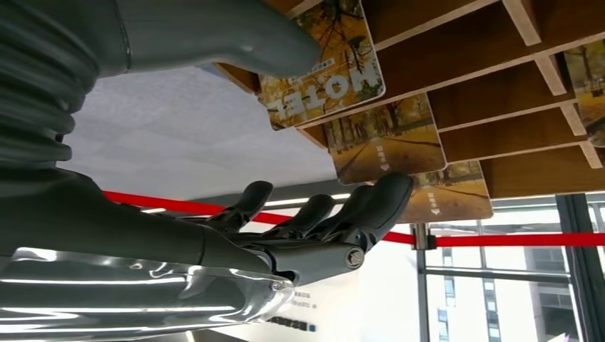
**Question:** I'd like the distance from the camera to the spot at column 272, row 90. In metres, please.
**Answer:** 0.139 metres

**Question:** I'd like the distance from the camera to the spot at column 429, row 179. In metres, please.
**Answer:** 0.174 metres

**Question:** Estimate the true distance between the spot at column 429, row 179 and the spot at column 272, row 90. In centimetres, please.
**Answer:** 10.1 centimetres

